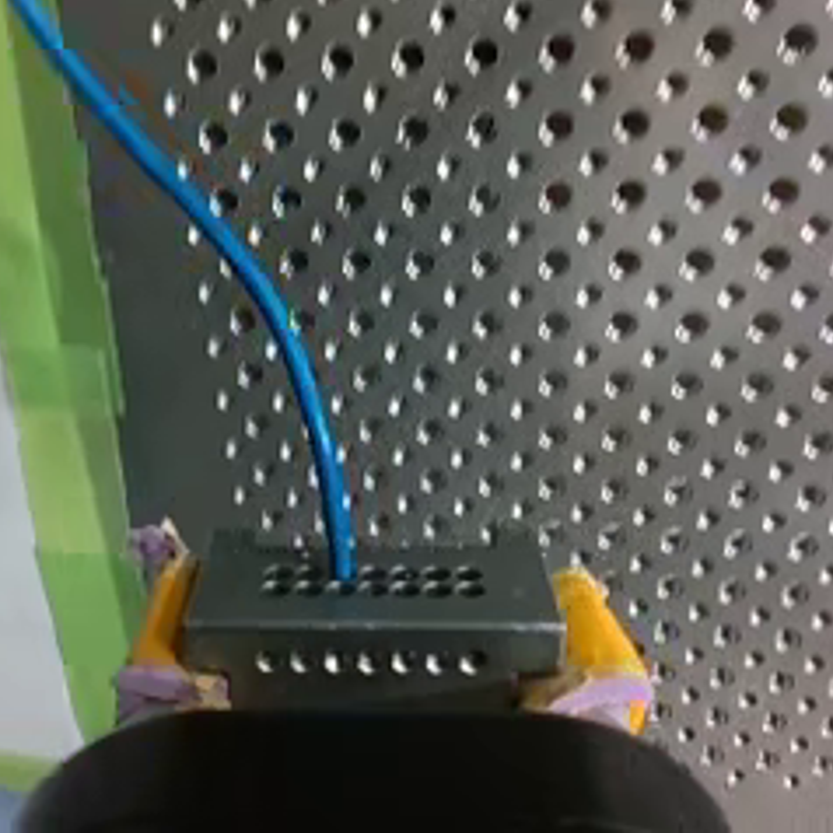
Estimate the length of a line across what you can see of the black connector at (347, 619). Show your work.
Real size ≈ 4.2 cm
Endpoints: (187, 619), (558, 619)
Size in the image = 558 - 187 = 371 px
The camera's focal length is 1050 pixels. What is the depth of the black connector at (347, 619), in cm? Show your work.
Depth = focal length * real size / size in the image = 1050 * 4.2 / 371 = 11.9 cm
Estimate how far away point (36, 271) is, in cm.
34.6
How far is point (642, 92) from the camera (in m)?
0.282
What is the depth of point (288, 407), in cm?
35.6
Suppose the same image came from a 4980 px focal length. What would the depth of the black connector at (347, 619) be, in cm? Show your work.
Depth = focal length * real size / size in the image = 4980 * 4.2 / 371 = 56.4 cm
